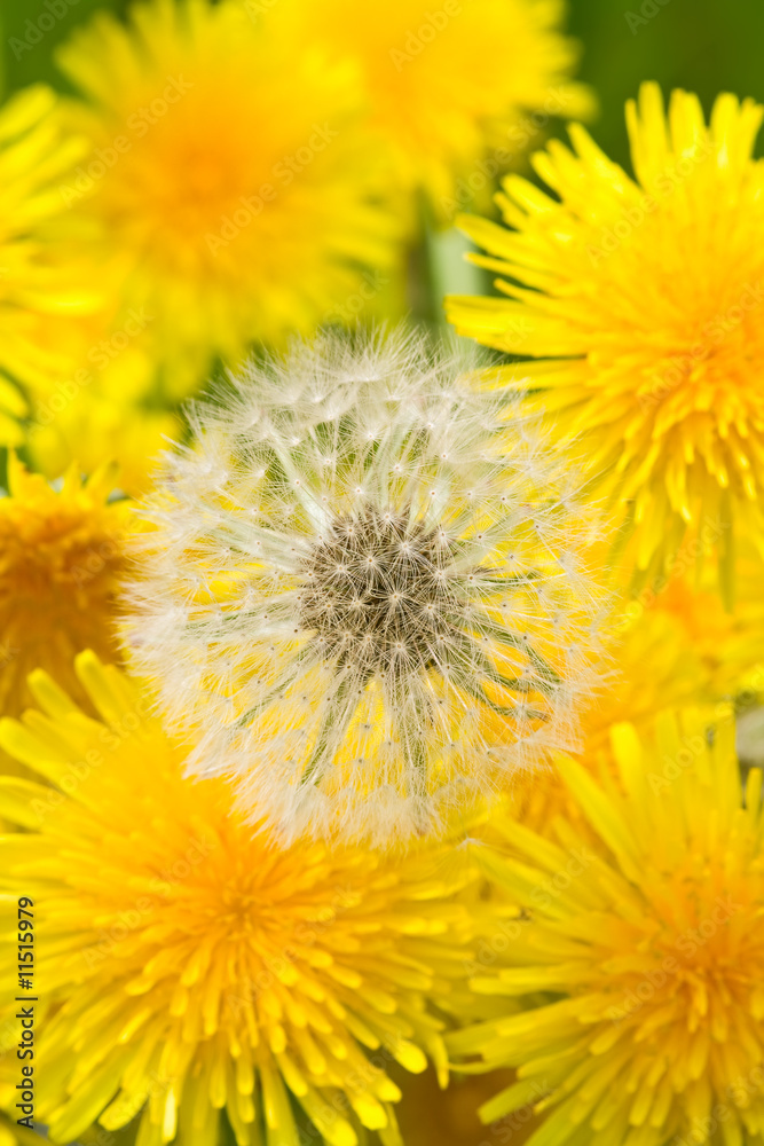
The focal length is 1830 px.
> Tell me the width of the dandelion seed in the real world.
1.7 inches
